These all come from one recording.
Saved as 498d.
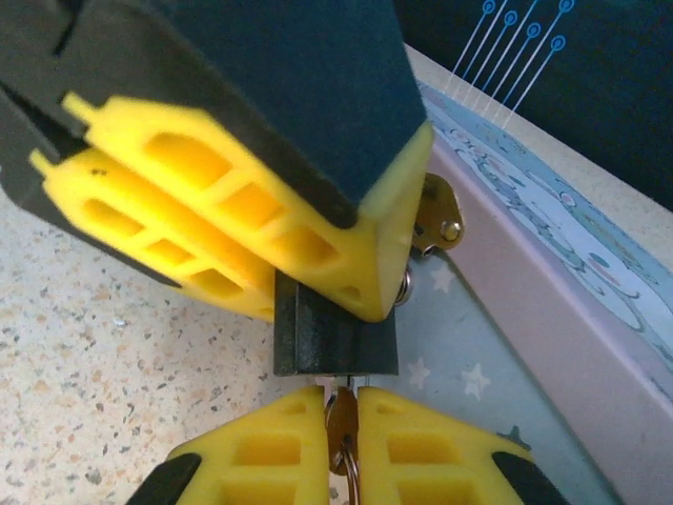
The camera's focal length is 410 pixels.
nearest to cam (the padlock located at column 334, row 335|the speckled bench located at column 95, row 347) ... padlock
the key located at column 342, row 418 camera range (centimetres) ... 9
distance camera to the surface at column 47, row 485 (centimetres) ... 11
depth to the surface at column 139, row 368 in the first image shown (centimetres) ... 14
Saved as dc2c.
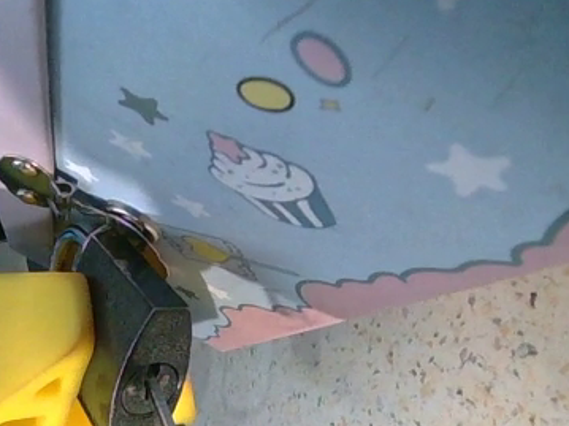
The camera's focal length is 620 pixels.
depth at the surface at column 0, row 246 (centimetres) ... 18
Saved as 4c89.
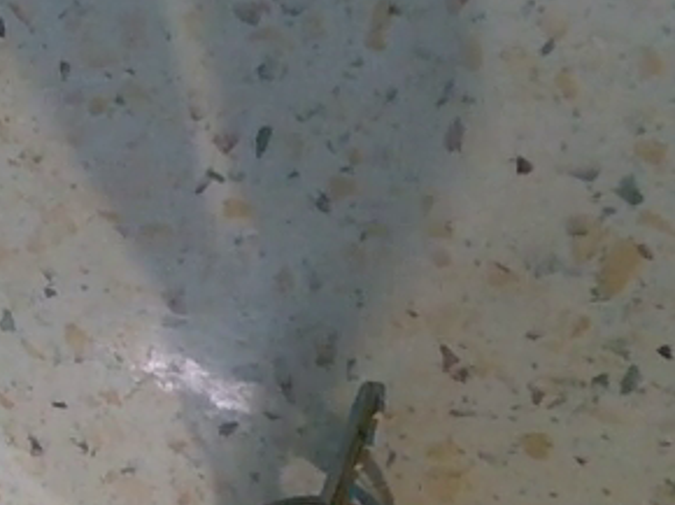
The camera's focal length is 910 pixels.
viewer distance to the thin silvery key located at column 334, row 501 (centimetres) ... 10
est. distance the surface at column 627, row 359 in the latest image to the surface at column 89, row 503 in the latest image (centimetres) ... 6
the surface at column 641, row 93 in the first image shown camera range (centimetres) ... 48
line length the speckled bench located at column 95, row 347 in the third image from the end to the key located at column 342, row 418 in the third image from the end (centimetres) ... 10
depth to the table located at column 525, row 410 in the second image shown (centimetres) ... 14
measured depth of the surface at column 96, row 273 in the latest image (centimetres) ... 10
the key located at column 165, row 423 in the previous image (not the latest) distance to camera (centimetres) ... 10
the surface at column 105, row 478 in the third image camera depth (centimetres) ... 10
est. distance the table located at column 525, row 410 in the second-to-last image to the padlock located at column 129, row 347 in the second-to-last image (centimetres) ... 10
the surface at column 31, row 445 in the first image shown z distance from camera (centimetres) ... 11
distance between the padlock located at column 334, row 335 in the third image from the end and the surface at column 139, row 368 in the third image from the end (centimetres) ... 9
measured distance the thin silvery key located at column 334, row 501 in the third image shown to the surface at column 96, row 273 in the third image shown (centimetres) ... 4
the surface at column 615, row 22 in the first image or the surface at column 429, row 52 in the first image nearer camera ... surface at column 615, row 22 in the first image
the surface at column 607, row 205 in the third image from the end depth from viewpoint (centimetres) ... 40
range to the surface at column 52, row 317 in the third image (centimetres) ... 10
